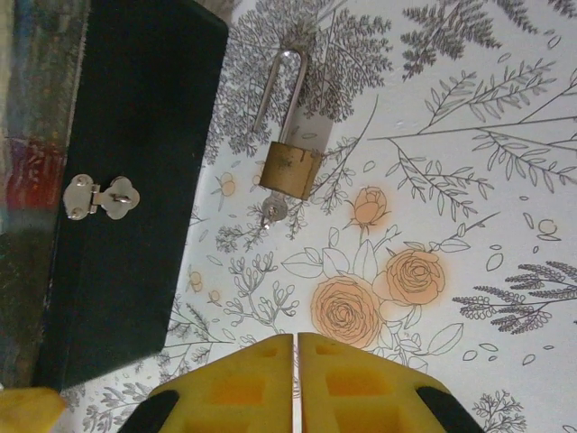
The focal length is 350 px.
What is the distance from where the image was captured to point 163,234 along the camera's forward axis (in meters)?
0.222

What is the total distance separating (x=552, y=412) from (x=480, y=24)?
0.162 meters

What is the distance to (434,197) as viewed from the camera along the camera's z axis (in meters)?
0.160

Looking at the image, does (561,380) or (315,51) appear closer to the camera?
(561,380)

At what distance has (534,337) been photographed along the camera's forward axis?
0.140m

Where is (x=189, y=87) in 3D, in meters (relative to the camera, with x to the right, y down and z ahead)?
(-0.060, -0.076, 0.207)

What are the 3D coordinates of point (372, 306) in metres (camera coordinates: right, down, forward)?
(0.041, 0.045, 0.175)

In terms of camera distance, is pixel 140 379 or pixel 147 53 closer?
pixel 147 53

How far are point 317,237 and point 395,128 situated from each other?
68mm

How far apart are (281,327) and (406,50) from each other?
0.159 metres

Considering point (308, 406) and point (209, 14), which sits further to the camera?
point (209, 14)

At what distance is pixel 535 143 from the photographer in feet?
0.461

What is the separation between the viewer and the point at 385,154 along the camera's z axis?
0.565ft

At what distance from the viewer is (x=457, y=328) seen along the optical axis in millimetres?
155

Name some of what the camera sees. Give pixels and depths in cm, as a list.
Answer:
- tiny brass padlock [288,170]: 18.5 cm
- small silver key [273,211]: 20.6 cm
- long silvery shackle [296,96]: 19.5 cm
- blue painted-print box [126,180]: 18.5 cm

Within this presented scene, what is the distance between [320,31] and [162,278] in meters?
0.180

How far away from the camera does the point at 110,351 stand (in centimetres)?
21.1

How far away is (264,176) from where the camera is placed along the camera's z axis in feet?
0.636
